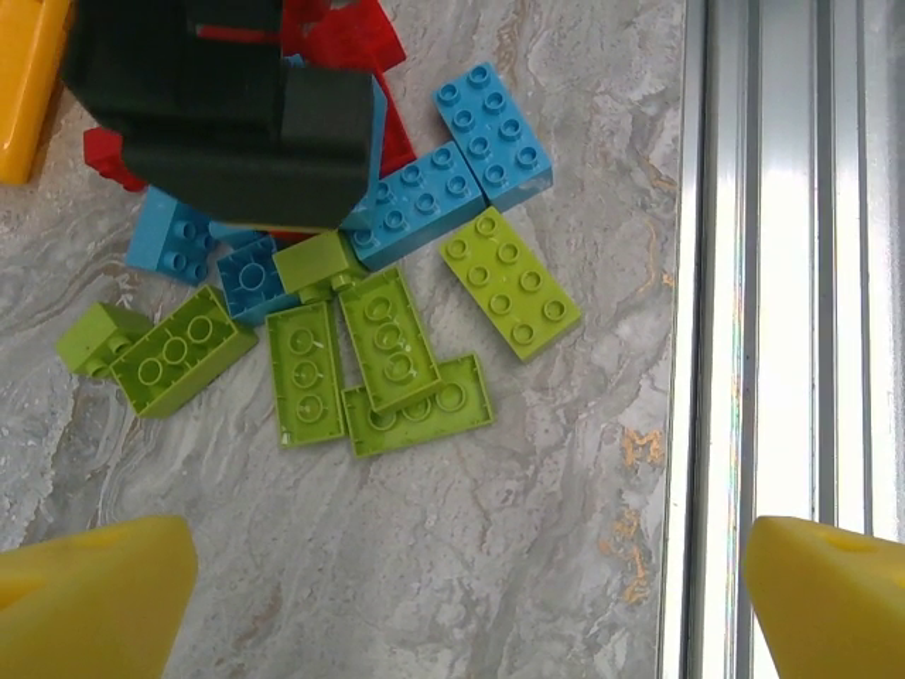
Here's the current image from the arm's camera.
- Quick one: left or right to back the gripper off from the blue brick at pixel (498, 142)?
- Left
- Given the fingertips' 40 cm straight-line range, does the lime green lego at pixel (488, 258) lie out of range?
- No
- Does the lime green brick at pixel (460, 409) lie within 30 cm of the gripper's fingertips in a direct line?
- Yes
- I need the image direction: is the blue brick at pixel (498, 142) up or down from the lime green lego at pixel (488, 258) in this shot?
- Up
